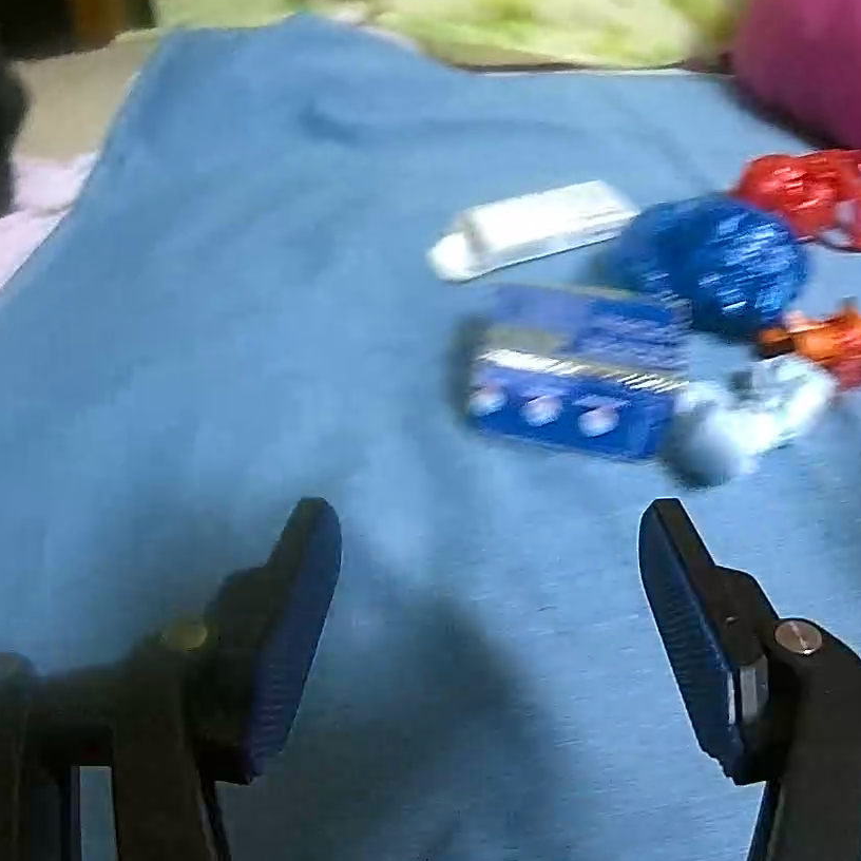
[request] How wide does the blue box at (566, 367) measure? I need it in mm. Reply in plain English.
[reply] A grasp on the blue box at (566, 367) requires a jaw opening of about 87 mm.
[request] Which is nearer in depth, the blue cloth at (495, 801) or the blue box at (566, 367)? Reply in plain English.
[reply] Comparing the blue cloth at (495, 801) and the blue box at (566, 367), the smaller distance from the camera belongs to the blue cloth.
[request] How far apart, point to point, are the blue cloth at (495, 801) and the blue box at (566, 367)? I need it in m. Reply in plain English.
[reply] Measured point to point, the blue cloth at (495, 801) and the blue box at (566, 367) are 0.168 m apart.
